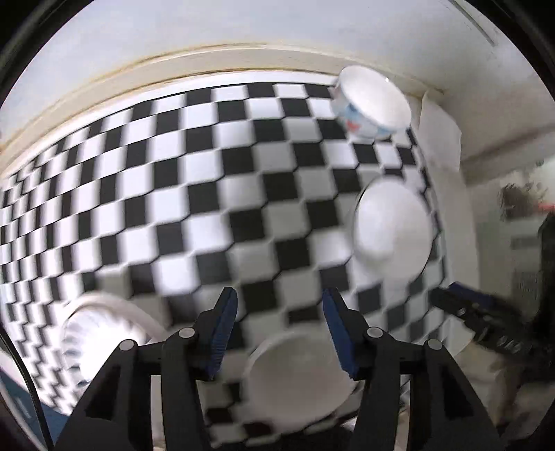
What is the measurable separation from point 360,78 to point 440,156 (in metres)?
0.213

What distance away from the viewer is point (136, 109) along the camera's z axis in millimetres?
208

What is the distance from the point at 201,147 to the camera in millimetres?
221

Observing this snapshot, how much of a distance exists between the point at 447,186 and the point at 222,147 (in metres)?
0.383

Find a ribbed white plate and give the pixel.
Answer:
(104, 333)

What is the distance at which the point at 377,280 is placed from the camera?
24.4cm

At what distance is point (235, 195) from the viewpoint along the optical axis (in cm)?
22.3

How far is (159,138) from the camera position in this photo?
21.2 cm

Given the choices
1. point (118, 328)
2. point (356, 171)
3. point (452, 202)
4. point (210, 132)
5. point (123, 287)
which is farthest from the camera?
point (452, 202)

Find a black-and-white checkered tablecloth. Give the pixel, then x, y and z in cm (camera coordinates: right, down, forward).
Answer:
(194,180), at (-9.3, -6.0, 21.7)

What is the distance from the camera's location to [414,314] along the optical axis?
0.252 m

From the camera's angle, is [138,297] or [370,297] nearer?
[138,297]

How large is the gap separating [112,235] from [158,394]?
19.5cm

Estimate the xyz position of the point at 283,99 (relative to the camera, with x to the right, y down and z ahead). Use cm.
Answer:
(0.7, -18.7, 24.7)

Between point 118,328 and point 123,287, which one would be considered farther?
point 123,287

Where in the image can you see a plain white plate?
(295, 375)

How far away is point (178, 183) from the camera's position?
0.213 m

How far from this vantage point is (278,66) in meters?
0.250

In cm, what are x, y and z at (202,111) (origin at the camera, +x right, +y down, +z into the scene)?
(-9.7, -15.8, 22.5)

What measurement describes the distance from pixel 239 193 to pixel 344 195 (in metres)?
0.126
